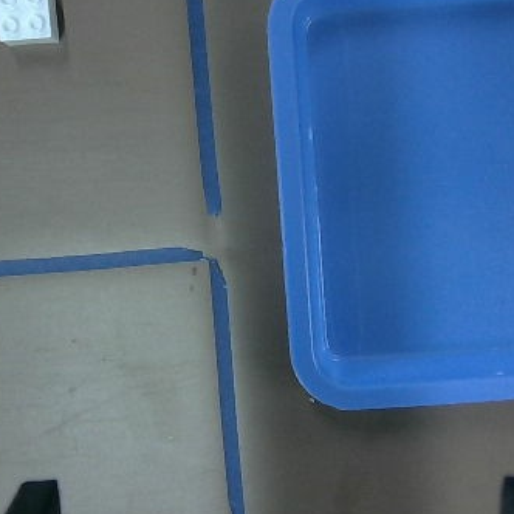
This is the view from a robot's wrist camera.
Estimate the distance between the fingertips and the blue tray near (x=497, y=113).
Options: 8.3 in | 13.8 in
13.8 in
